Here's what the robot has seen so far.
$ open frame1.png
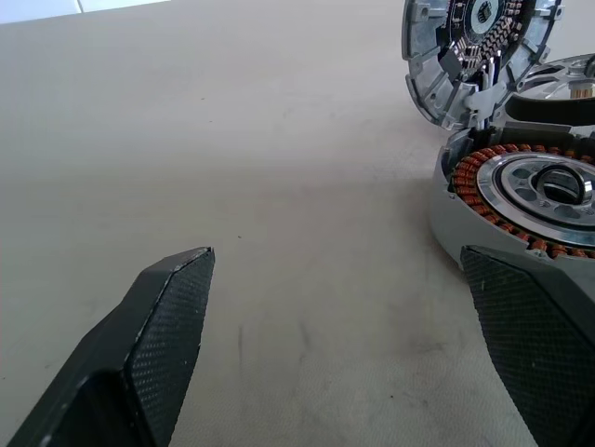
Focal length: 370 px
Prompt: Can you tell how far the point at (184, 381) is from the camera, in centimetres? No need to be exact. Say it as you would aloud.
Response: eight centimetres

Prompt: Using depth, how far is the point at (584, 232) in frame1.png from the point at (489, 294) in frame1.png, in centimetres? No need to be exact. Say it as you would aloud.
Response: four centimetres

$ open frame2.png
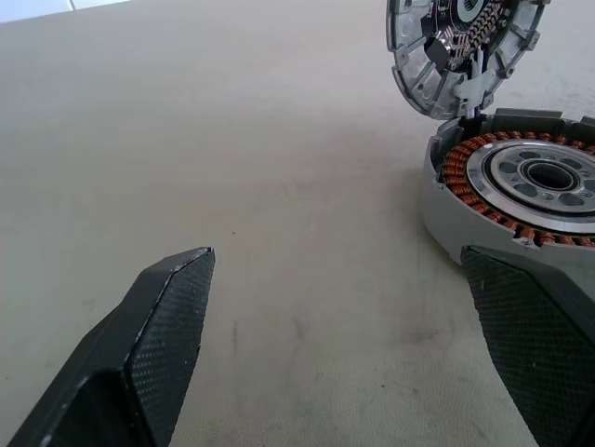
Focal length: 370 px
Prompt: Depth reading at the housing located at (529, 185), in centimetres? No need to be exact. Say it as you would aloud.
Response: twelve centimetres

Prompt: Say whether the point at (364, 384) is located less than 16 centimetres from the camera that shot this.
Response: yes

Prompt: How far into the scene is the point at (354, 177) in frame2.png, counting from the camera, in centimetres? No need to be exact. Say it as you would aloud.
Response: fifteen centimetres

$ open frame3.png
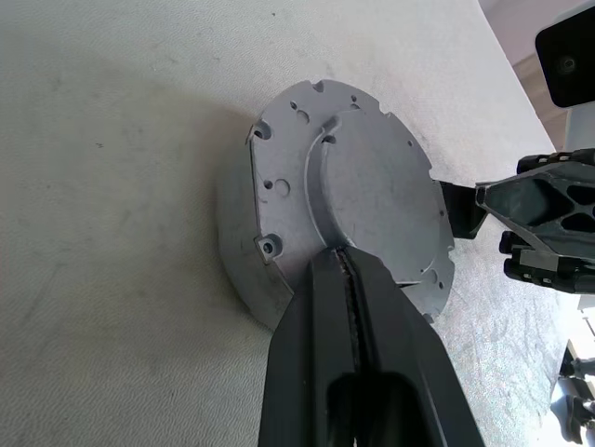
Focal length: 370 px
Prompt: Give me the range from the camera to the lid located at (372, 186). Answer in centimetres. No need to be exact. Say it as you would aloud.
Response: twelve centimetres

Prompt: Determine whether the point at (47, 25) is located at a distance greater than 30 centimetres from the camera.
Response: no

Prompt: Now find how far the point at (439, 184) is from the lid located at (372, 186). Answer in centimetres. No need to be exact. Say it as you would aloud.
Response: five centimetres

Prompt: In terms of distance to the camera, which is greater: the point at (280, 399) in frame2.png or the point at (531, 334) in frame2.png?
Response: the point at (280, 399) in frame2.png

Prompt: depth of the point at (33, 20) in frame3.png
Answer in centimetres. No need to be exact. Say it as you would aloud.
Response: eleven centimetres

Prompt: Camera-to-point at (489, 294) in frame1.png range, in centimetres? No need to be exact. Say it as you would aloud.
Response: eight centimetres

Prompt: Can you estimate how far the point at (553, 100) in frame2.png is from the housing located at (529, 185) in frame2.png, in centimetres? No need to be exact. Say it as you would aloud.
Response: twelve centimetres

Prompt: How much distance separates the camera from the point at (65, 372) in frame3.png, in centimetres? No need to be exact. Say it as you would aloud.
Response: nine centimetres

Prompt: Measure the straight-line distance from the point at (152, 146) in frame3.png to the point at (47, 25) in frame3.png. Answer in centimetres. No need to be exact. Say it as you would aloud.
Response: five centimetres

